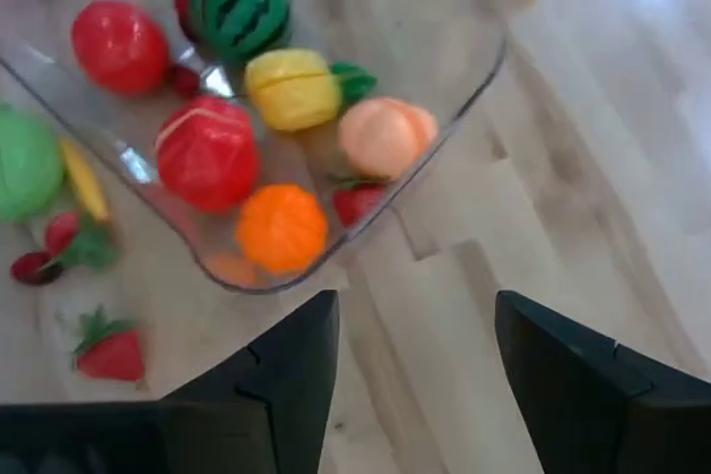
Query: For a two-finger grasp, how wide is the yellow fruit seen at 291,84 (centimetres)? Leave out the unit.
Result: 5.5
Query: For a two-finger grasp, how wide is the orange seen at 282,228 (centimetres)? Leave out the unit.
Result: 5.1
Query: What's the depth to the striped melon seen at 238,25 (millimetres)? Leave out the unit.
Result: 255
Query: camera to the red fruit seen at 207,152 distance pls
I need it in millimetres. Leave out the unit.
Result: 229
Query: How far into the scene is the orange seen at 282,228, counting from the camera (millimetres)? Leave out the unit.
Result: 235
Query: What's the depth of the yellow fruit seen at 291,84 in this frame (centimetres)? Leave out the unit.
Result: 24.8
